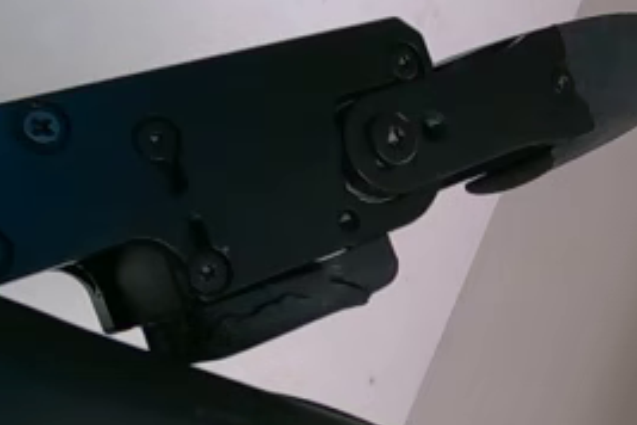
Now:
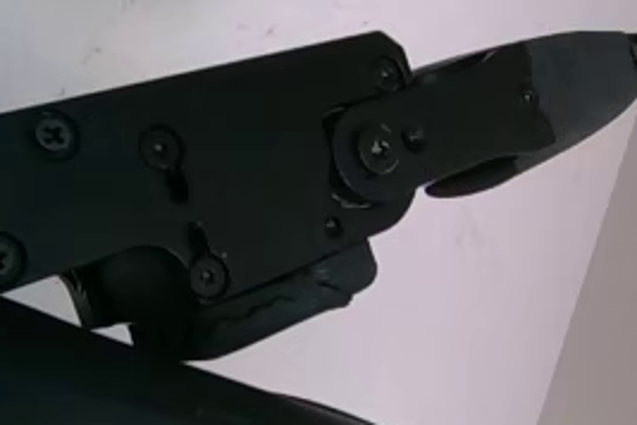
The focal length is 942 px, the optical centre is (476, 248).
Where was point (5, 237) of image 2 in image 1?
on the gripper
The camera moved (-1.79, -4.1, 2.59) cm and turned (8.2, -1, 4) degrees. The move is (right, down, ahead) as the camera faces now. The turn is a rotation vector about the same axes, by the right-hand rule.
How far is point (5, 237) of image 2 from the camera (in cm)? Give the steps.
Match in image 1: it moves with the camera, so can't triangulate
Estimated depth: about 7.2 cm
